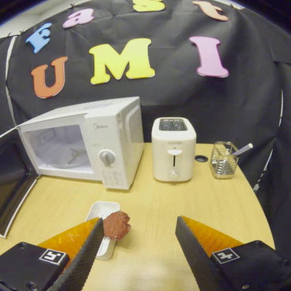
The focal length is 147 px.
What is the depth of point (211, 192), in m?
0.389
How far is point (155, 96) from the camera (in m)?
0.668
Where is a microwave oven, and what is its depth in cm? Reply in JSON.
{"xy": [96, 141], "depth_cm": 35.0}
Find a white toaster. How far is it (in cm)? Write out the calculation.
Position in the image: (174, 148)
Opposite edges: (152, 149), (195, 149)
Span in the image = 195 - 152 = 43 px
Physical span: about 12.4 cm
Distance = focal length * physical span / span in the image = 147 * 12.4 / 43 = 42.4 cm
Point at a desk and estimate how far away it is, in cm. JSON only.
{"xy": [160, 209], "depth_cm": 35.6}
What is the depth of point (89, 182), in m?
0.483
